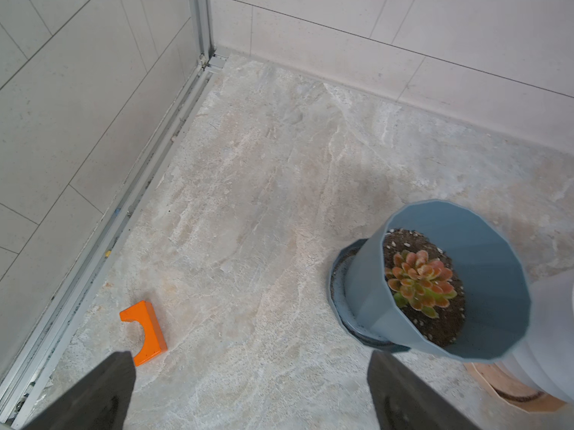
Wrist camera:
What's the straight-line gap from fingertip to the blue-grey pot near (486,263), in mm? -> 295
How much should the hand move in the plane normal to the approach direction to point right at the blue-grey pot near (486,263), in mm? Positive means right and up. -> (243, -72)
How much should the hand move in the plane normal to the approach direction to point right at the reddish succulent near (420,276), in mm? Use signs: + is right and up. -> (170, -78)
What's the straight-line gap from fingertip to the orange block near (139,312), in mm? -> 239
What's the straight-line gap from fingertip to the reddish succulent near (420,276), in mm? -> 233
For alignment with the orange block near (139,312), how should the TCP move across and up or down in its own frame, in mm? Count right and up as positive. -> (-128, -135)
